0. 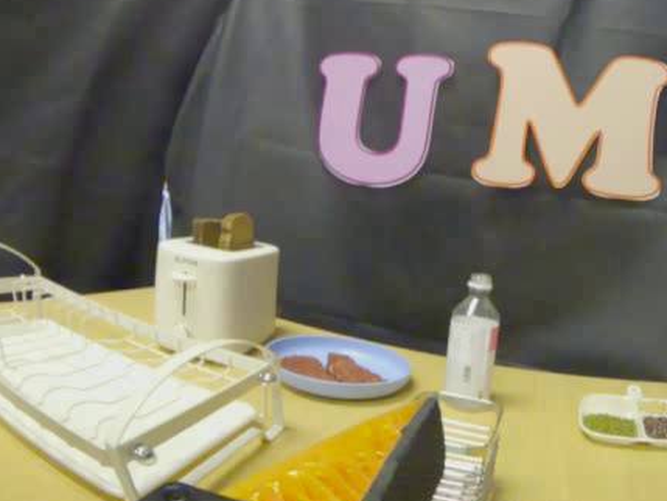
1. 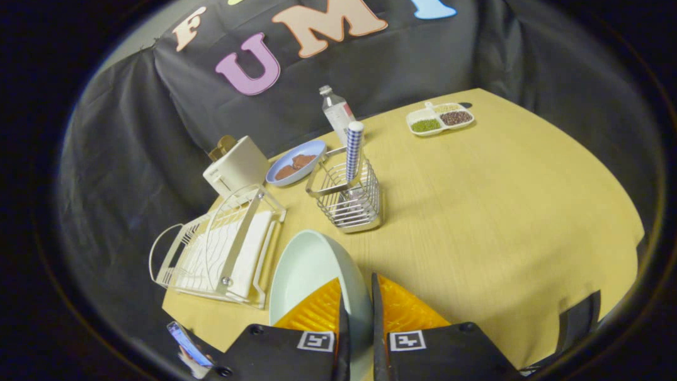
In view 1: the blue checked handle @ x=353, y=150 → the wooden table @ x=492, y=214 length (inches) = 8.0
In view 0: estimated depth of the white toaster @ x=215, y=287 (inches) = 27.5
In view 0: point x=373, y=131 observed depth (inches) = 42.1
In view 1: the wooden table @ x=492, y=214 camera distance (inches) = 8.5
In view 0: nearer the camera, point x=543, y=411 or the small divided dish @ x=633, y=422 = small divided dish @ x=633, y=422
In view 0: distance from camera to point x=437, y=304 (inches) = 40.1
